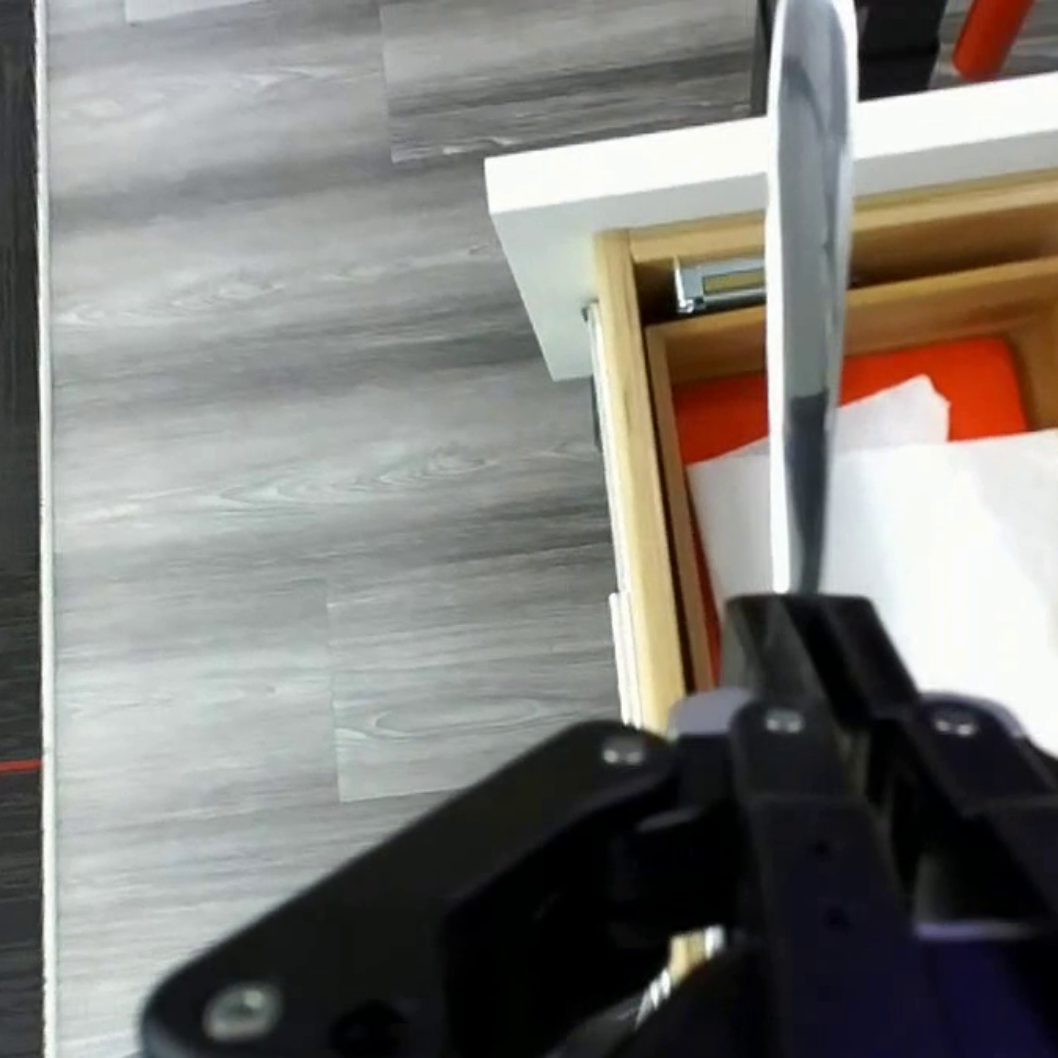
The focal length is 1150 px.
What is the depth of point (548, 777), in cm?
11.5
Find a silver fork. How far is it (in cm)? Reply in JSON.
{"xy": [809, 294], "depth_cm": 16.7}
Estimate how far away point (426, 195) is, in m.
1.261
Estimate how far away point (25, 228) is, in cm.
130.7
